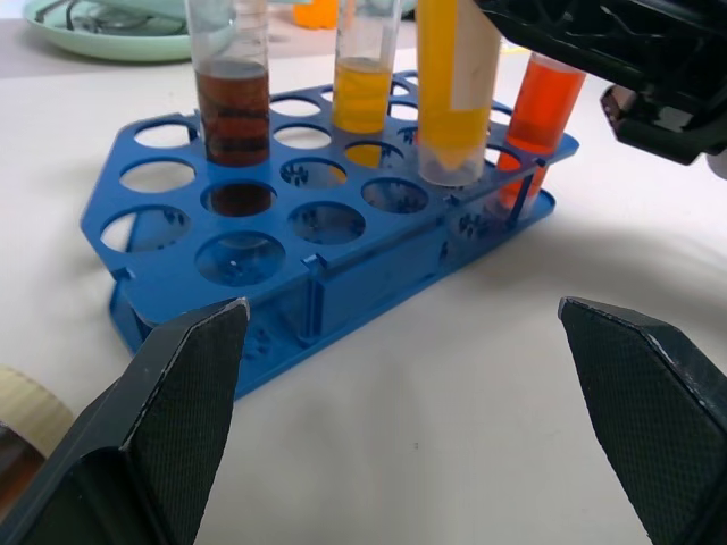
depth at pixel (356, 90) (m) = 0.22
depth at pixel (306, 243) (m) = 0.16
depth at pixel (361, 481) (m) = 0.14
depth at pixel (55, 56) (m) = 0.40
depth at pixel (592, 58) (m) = 0.13
